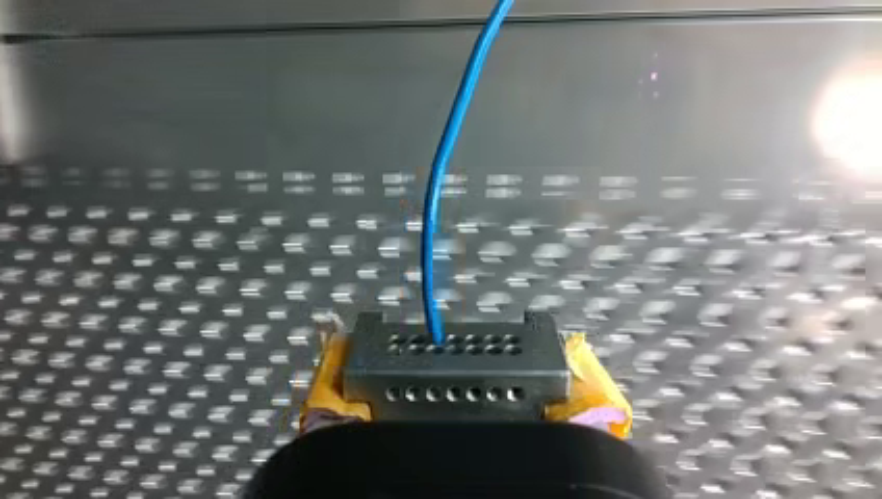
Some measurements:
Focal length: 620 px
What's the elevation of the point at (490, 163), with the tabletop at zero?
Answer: Its height is 0.0 cm.
